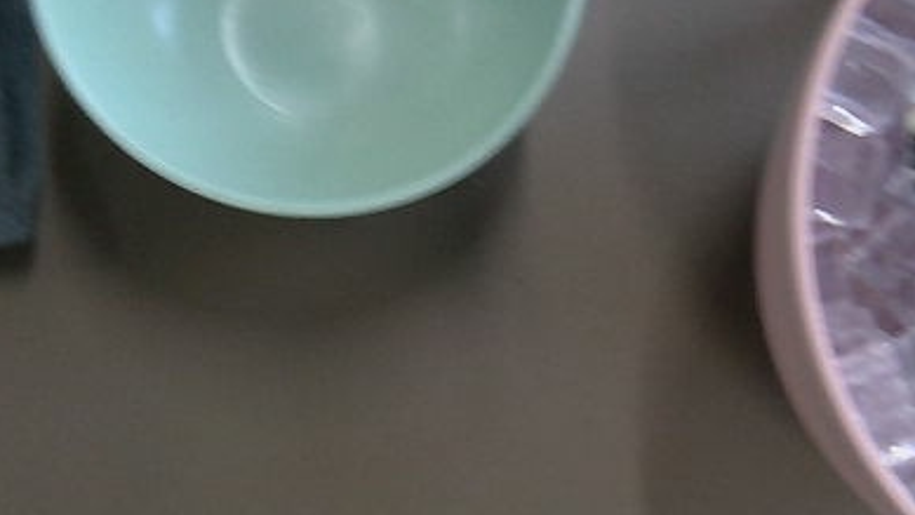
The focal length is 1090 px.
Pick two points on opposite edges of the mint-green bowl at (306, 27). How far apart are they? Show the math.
Real size ≈ 12.6 cm
Edge pixels: (41, 28), (575, 28)
Apparent size = 575 − 41 = 534 px
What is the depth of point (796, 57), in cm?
33.4
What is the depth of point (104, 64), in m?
0.266
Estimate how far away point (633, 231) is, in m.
0.325
